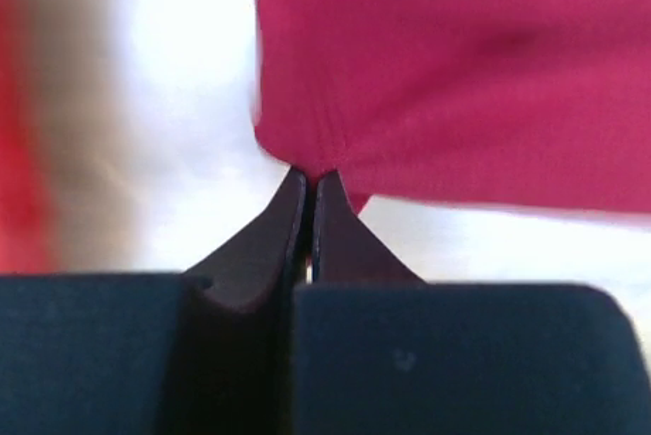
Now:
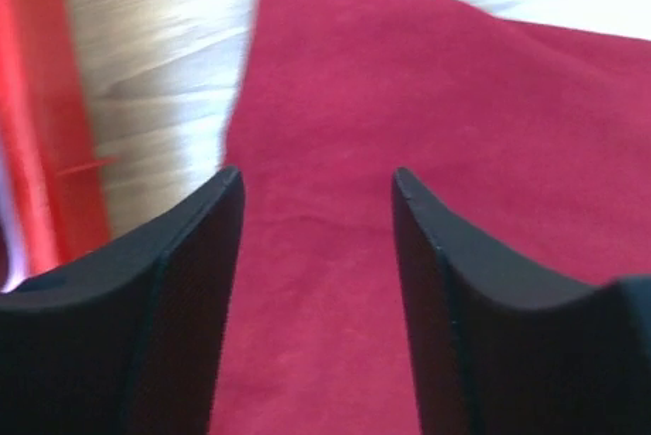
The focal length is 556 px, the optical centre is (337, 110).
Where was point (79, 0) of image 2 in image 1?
out of view
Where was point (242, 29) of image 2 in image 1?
out of view
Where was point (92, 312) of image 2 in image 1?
on the gripper
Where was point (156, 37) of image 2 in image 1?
out of view
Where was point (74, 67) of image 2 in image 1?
out of view
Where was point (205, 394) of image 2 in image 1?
on the gripper
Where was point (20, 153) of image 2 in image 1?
out of view
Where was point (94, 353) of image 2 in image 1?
on the gripper
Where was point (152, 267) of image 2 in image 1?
on the gripper
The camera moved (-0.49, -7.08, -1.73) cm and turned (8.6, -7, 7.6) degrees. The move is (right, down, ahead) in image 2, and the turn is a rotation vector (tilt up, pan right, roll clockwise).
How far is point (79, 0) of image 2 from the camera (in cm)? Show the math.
In image 1: out of view, so can't triangulate
Depth by eye ≈ 28.0 cm
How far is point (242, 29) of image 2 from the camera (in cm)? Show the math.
In image 1: out of view, so can't triangulate
Depth by eye ≈ 27.4 cm
